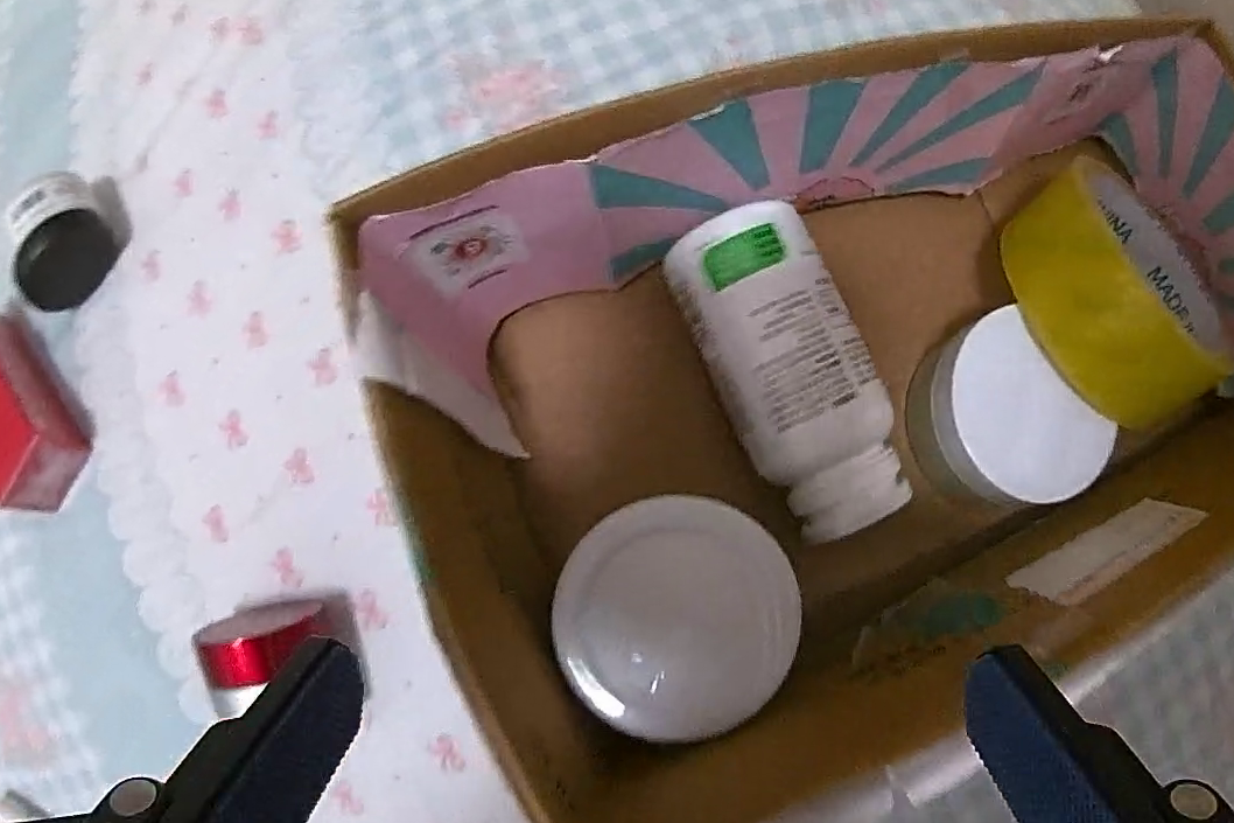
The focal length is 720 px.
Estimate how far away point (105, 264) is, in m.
0.24
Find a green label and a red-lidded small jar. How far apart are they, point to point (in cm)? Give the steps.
Green label: pixel (744, 253), depth ≈ 21.0 cm
Red-lidded small jar: pixel (259, 657), depth ≈ 19.6 cm
Gap in the image plane ≈ 19.9 cm
Depth gap = 21.0 − 19.6 = 1.4 cm
Straight-line distance = √(gap in the image plane² + depth gap²) = √(19.9² + 1.4²) = 19.9 cm
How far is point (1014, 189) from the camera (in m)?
0.26
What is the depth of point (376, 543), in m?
0.24
